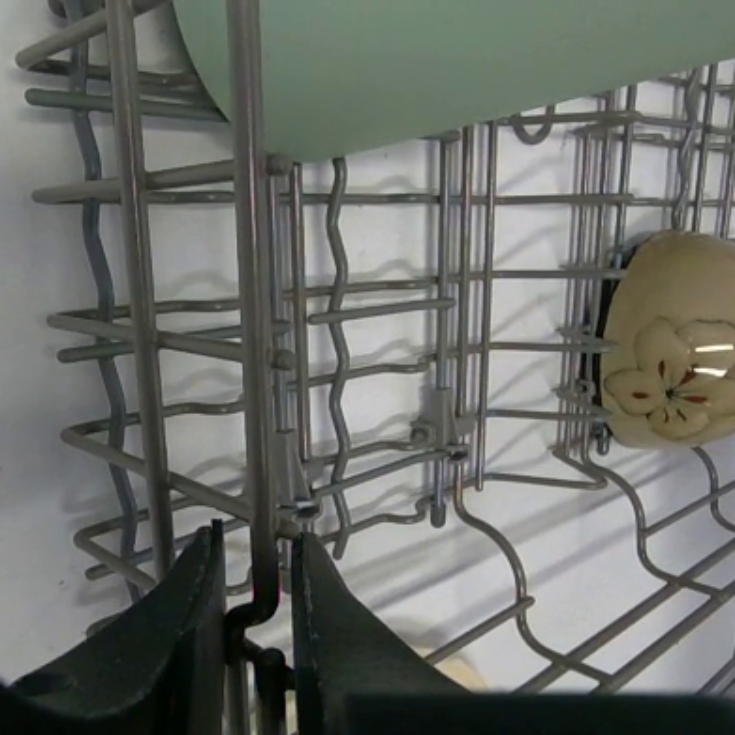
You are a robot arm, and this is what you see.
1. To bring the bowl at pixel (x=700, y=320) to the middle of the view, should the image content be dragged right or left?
left
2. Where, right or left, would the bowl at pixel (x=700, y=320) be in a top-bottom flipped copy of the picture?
right
